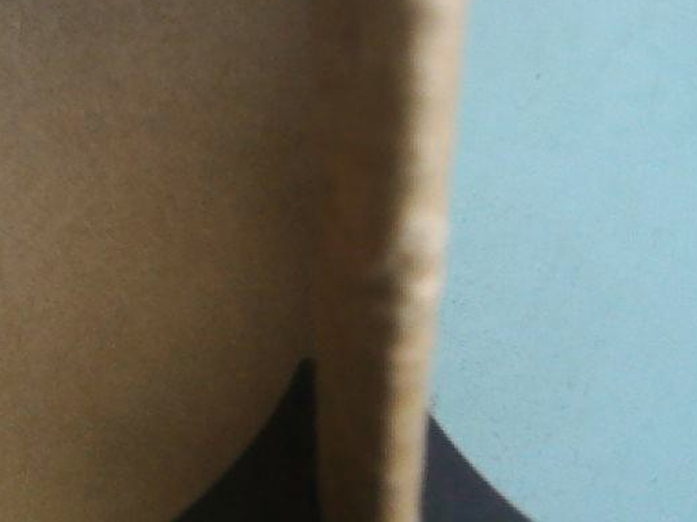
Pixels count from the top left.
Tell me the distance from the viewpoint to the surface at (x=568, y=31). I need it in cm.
43.6 cm.
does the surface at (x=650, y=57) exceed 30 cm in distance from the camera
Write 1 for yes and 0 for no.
1
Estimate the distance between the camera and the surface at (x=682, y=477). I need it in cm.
39.2 cm.
